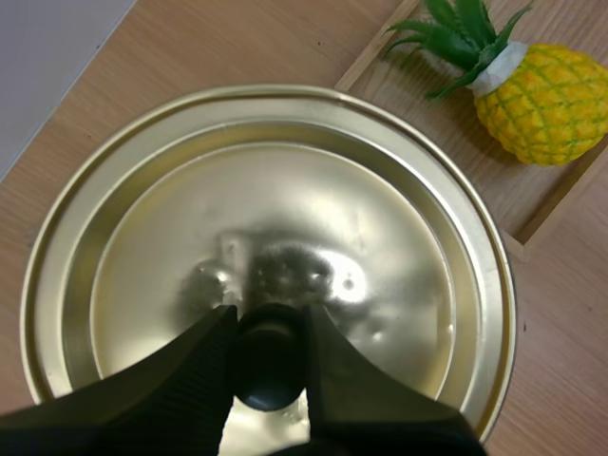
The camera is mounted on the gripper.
which is nearer, pixel (194, 231) or pixel (528, 64) -> pixel (194, 231)
From the camera, how far is pixel (26, 316)? Round it. -> 13 cm
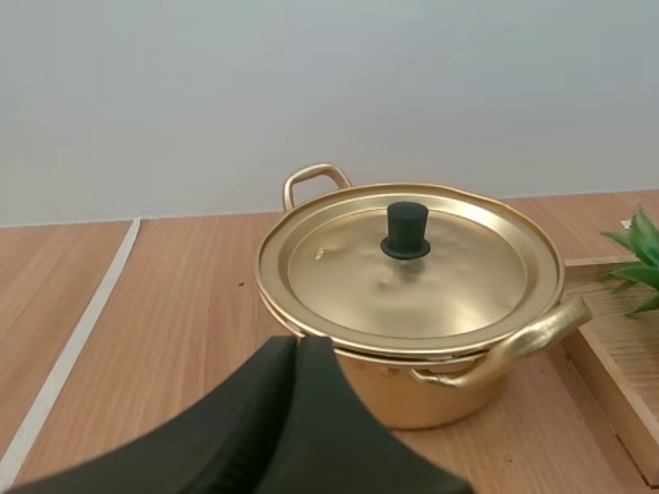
which is nearer, pixel (214, 208) or pixel (266, 239) -> pixel (266, 239)
From the camera, how far is pixel (300, 27)? Round it. -> 41 cm
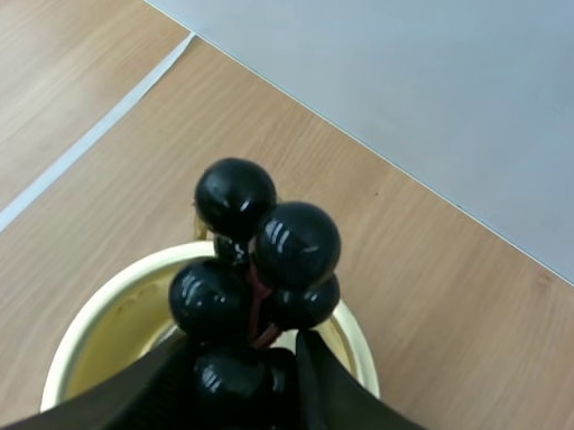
which is nearer, pixel (233, 263) or pixel (227, 30) -> pixel (233, 263)
From the camera, how far is pixel (414, 165)? Round it. -> 32 cm
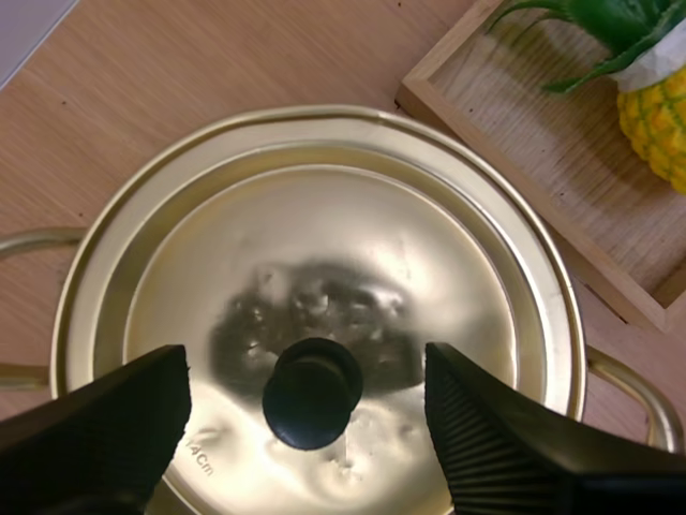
which is nearer, pixel (650, 312) or pixel (345, 107) -> pixel (345, 107)
From the camera, how far is pixel (494, 19)? Round it. -> 19 cm
